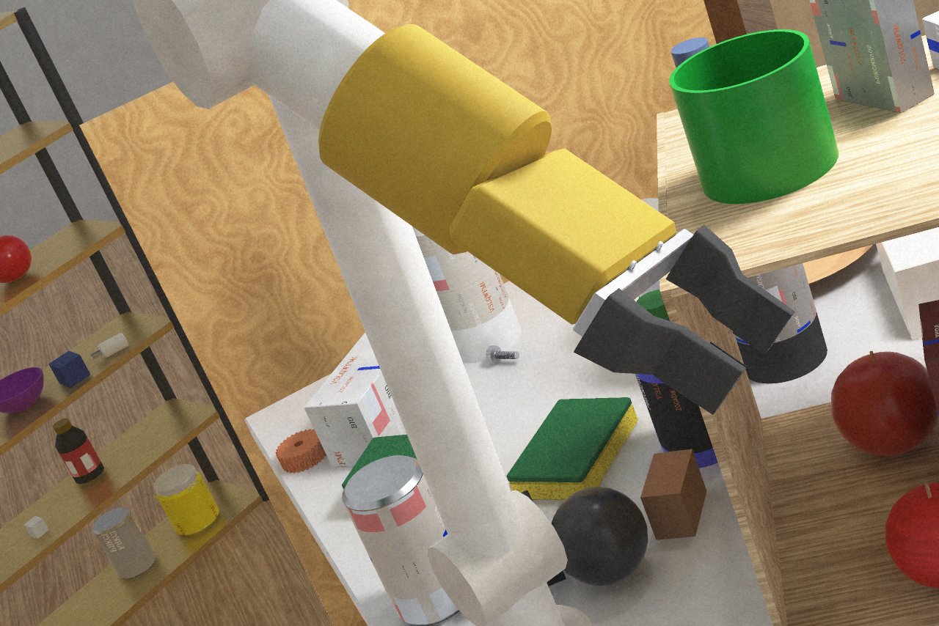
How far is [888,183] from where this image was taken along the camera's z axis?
0.87 meters

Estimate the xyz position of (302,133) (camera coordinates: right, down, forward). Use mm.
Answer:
(-91, -99, 804)

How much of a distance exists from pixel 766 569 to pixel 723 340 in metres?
0.19

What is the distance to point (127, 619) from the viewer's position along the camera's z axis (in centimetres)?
253.8

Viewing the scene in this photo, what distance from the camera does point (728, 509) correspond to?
1132 millimetres

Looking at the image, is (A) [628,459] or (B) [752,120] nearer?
(B) [752,120]

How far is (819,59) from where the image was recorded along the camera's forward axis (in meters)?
1.62

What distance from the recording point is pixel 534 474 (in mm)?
1223

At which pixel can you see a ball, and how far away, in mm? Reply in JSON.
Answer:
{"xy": [601, 535], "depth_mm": 1062}

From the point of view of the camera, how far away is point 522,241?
1.812ft

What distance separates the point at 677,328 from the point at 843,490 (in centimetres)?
60.4

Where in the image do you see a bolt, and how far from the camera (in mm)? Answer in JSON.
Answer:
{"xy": [499, 355], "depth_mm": 1461}

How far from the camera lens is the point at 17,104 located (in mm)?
2496

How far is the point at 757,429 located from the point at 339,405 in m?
0.40

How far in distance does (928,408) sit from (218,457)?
2067mm

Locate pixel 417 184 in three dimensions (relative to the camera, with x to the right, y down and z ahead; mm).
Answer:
(-20, -51, 580)

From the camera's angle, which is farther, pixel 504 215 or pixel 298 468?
pixel 298 468

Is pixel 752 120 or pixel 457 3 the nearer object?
pixel 752 120

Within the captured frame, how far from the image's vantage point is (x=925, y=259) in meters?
1.21
